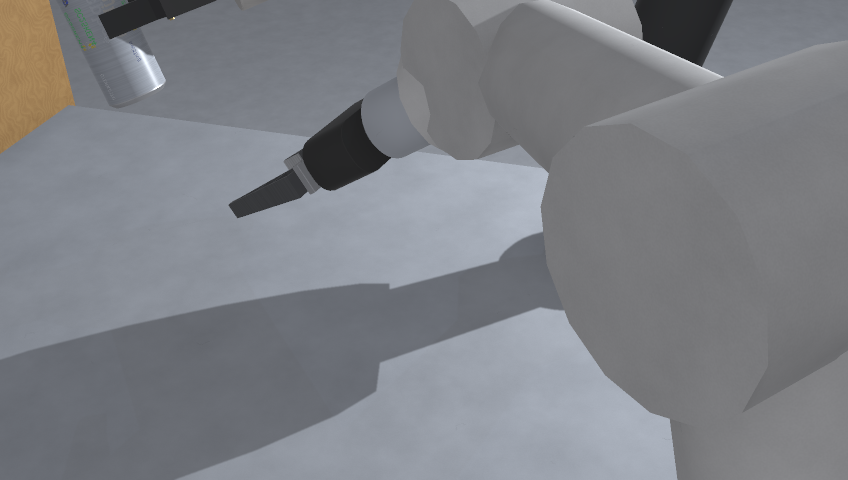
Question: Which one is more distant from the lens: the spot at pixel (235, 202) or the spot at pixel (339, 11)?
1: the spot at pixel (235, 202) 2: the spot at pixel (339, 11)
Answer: 2: the spot at pixel (339, 11)

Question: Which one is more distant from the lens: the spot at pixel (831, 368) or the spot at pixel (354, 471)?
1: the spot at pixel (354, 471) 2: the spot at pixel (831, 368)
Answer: 1: the spot at pixel (354, 471)

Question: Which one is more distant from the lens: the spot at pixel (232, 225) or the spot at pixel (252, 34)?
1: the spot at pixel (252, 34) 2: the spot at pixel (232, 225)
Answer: 1: the spot at pixel (252, 34)

